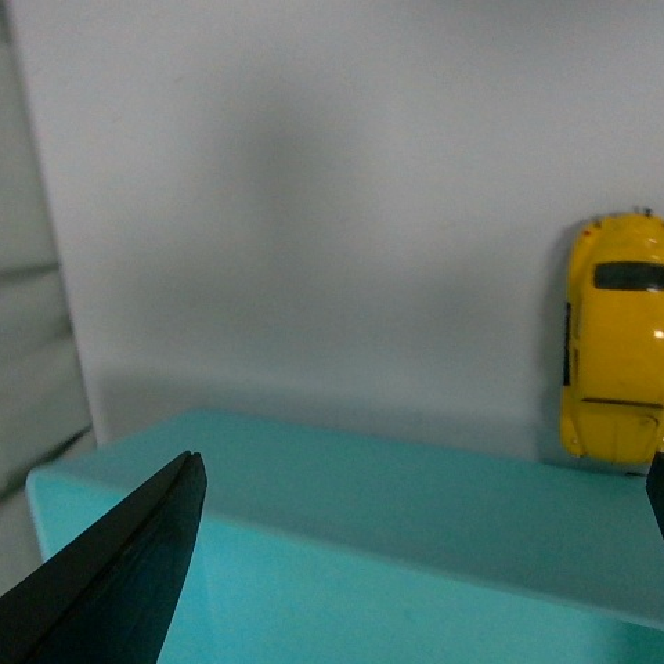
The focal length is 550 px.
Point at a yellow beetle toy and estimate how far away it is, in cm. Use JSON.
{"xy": [624, 339], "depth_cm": 19.8}
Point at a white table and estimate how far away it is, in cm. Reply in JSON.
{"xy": [340, 208], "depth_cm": 27.3}
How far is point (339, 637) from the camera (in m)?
0.344
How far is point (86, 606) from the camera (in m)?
0.065
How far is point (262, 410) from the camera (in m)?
0.324
